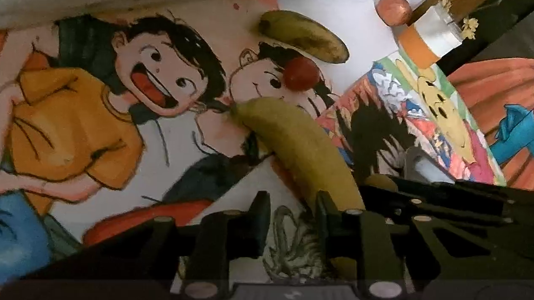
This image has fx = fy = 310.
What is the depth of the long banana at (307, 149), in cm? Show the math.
Real size ≈ 3.2 cm
Edges: (286, 167), (327, 134)
Apparent size = √((327 - 286)² + (167 - 134)²) = 53 px
Distance = focal length · real size / apparent size = 310 · 3.2 / 53 = 18.7 cm
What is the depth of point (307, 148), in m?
0.185
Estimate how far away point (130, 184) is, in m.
0.134
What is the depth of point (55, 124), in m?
0.119
